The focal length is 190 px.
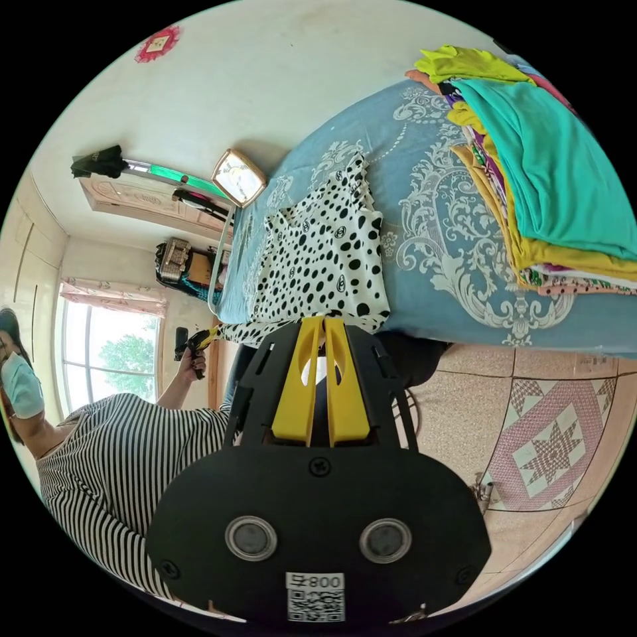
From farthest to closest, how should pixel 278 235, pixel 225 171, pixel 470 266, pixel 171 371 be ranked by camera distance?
pixel 171 371
pixel 225 171
pixel 278 235
pixel 470 266

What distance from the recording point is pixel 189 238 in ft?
6.829

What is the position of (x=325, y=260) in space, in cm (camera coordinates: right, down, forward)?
(1.0, -18.4, 52.0)

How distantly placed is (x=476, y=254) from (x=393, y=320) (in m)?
0.205

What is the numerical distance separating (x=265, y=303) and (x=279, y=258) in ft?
0.637

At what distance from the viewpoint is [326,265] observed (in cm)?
51.5

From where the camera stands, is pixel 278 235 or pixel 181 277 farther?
pixel 181 277

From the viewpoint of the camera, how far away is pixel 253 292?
86.2 cm

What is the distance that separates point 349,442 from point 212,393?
13.887ft

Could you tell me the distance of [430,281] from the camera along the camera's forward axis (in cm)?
30.5

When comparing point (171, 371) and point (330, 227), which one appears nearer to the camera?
point (330, 227)

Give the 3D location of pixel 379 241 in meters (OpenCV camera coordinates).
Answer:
(0.133, -0.193, 0.398)

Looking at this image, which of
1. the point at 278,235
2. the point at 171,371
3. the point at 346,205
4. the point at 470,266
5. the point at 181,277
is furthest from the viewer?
the point at 171,371

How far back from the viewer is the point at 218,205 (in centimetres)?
131.7

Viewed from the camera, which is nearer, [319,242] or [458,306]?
[458,306]

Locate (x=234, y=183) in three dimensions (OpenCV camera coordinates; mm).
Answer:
(-666, -1068, 1088)

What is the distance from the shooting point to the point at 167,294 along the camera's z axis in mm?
2590

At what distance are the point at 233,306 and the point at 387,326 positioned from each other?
3.215 ft

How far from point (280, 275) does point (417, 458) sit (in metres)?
0.712

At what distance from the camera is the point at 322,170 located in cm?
61.8

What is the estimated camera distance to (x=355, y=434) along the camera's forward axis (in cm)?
6.0

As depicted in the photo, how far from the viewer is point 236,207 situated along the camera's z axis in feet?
4.269

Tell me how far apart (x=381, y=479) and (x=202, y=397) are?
4.238m
